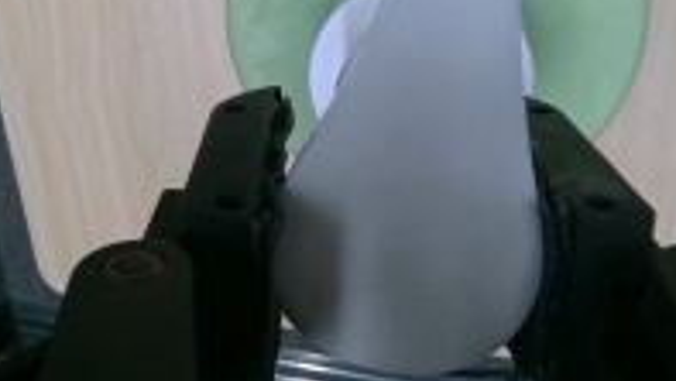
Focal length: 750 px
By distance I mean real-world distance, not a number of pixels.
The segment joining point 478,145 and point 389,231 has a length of 1.5 centimetres.
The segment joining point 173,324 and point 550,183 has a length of 4.6 centimetres.
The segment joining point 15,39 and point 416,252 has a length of 48.6 centimetres.
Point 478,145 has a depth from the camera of 8.9 centimetres.
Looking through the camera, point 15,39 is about 49.9 centimetres away.
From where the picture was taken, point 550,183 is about 8.7 centimetres away.
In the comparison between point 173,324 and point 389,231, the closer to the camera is point 173,324.
